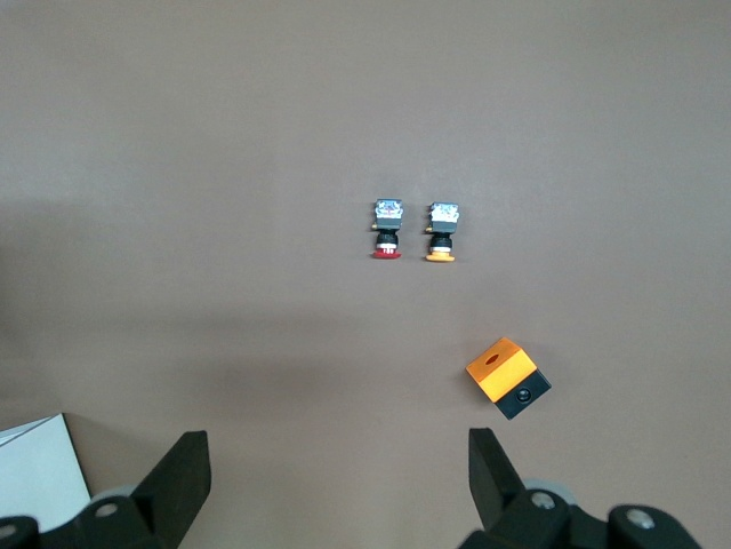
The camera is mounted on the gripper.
Of the left or right border of the picture, which does the orange box at [508, 375] sit away from? left
If a hand at the photo's centre reaches for the orange box at [508, 375], does it go right or left? right
